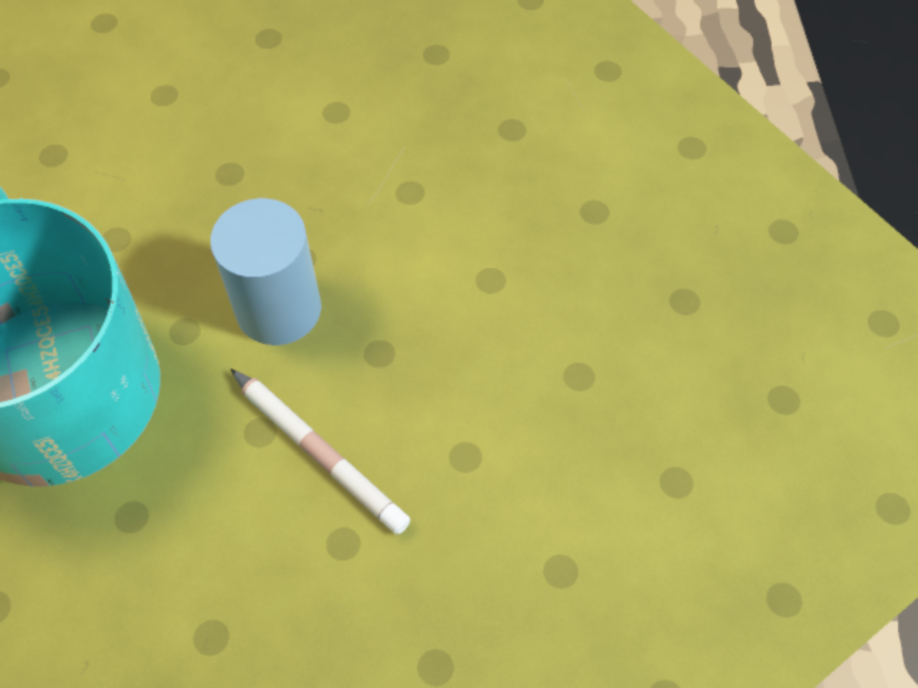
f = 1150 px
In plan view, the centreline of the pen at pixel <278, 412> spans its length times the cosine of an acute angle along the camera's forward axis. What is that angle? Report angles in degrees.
46
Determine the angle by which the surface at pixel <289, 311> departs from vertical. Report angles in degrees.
0
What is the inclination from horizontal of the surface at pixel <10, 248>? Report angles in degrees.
89
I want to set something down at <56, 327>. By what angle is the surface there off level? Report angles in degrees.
0
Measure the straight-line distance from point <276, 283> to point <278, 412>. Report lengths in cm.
5.3
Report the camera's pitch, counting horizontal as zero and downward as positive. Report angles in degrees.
61
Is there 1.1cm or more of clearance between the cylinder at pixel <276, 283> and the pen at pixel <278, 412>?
Yes.
